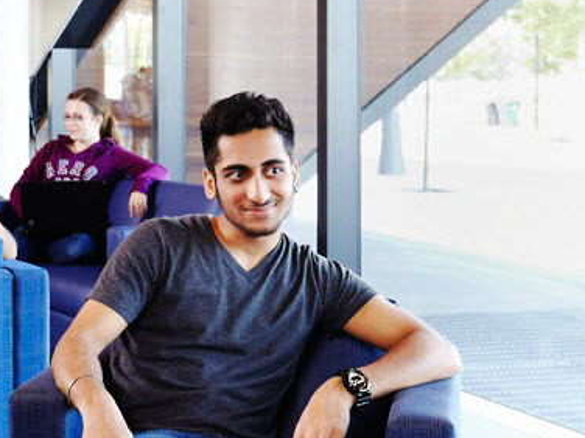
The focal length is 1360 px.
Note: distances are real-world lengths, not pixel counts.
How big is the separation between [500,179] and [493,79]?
0.38m

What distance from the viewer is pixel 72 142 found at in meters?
6.22

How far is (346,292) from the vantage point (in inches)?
114

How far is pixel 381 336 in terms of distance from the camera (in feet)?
9.33

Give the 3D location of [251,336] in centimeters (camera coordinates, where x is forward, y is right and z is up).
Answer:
(278, -9, -24)

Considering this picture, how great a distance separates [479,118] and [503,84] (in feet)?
0.71

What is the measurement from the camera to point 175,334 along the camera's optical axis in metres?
2.75

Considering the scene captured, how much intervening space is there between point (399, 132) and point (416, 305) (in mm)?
822

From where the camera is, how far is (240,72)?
24.5ft

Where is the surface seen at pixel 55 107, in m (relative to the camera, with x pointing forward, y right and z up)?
(9.95, -1.75, 0.82)

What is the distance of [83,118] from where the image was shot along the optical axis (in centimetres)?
620

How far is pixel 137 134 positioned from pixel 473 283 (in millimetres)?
3035

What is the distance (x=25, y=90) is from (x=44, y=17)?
309cm

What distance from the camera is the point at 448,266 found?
596 cm

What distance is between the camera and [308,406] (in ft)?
8.61

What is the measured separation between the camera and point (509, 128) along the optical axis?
511cm

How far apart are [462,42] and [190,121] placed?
9.17ft

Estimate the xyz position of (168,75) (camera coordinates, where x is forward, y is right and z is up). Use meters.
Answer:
(8.10, -0.74, 0.86)
